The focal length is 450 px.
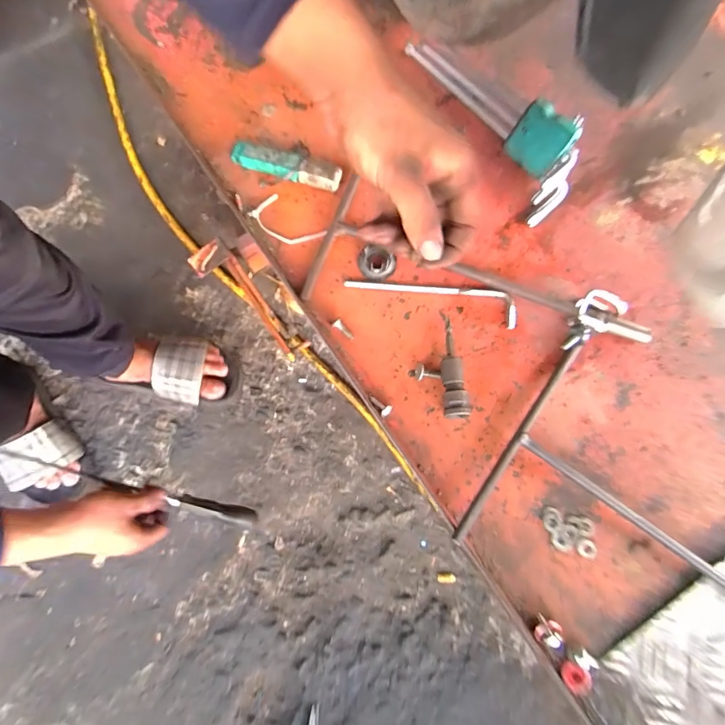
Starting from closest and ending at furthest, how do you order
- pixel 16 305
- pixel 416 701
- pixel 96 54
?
pixel 16 305, pixel 416 701, pixel 96 54

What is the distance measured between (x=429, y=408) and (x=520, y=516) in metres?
0.110

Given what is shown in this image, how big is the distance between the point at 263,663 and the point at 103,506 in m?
0.402

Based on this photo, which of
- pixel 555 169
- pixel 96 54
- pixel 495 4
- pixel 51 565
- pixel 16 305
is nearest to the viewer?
pixel 495 4

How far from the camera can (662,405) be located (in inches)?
15.03

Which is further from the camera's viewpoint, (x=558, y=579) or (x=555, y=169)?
(x=555, y=169)

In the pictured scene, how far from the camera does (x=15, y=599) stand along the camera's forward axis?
2.331 feet

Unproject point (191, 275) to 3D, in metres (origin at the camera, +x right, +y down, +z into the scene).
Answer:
(-0.319, -0.162, 0.849)

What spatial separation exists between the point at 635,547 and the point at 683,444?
0.094m

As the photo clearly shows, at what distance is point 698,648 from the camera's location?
0.336m

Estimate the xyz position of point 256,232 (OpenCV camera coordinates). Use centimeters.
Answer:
(-9.8, -12.0, 41.8)

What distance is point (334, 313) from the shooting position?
1.310 feet

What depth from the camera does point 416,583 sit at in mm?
727

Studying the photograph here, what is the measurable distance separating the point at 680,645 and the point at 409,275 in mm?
354

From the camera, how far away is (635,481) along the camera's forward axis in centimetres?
36.6

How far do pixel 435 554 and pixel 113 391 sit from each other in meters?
0.612

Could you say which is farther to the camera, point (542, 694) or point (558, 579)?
point (542, 694)

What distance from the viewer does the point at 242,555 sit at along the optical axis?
73.5 cm

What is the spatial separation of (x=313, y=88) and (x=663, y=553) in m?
0.413

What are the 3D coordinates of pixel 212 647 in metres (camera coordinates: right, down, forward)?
(-0.229, 0.436, 0.694)

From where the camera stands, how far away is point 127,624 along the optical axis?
68.9 centimetres

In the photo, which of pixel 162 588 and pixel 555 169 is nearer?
pixel 555 169

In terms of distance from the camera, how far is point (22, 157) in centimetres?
89.9
